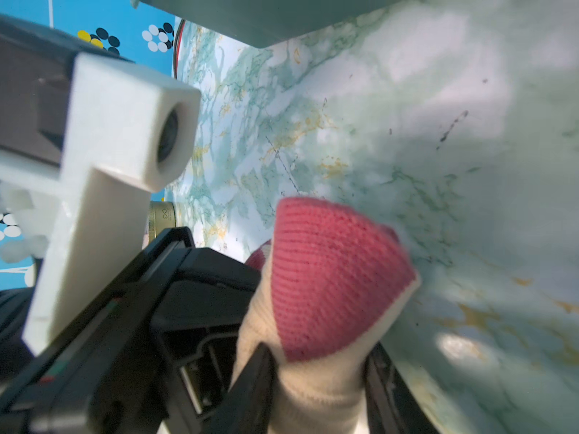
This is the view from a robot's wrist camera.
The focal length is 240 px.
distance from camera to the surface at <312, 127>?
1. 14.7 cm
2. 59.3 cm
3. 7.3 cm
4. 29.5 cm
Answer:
1
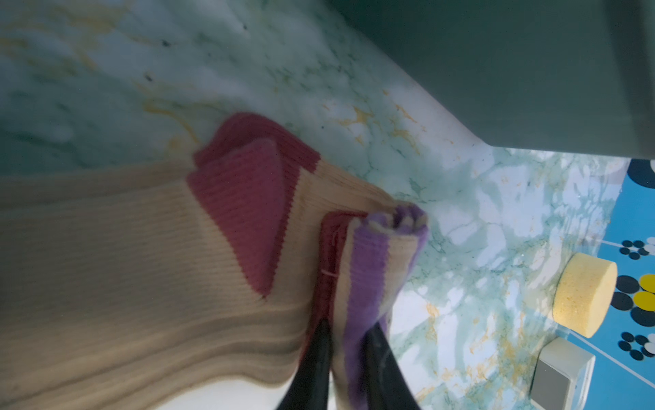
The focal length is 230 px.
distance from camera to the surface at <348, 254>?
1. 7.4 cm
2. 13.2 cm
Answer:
1
